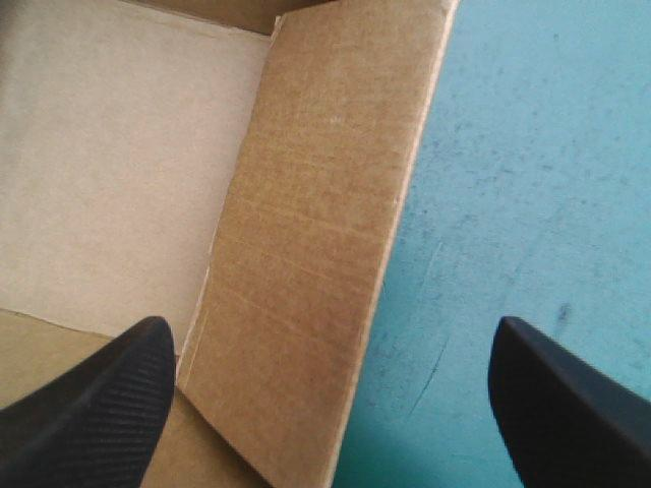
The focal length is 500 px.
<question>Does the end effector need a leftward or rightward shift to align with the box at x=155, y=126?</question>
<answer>Left.</answer>
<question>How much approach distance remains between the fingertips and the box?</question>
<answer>16.9 cm.</answer>
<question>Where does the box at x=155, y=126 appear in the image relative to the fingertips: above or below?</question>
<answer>Above.</answer>
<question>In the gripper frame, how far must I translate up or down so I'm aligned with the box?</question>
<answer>2.5 cm up.</answer>
